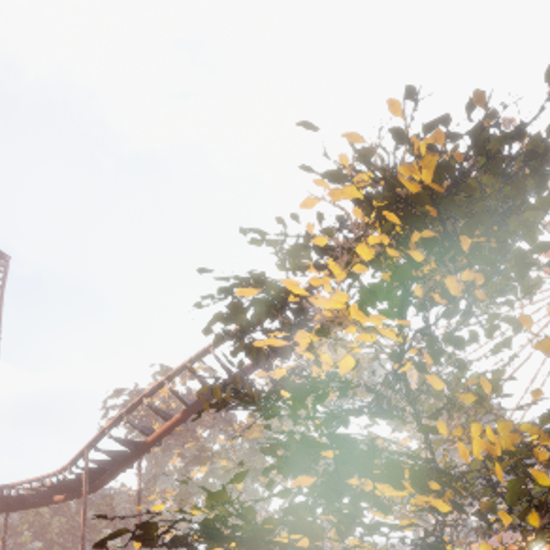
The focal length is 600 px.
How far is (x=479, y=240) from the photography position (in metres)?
5.57

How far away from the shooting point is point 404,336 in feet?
18.8

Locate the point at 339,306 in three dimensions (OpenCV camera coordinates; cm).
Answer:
(61, 31, 553)

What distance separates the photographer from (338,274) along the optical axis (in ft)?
18.7

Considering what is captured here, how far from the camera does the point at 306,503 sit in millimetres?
4451

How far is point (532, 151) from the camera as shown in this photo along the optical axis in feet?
19.4

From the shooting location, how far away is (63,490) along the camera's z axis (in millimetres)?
25792

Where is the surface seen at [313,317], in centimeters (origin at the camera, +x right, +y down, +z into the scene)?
(40, 44, 598)

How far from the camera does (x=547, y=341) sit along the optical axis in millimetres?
4648

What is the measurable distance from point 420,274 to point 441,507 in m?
2.57

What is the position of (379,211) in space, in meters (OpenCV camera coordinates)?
(1.02, -0.59, 5.86)

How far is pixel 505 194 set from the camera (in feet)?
19.7

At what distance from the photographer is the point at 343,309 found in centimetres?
574
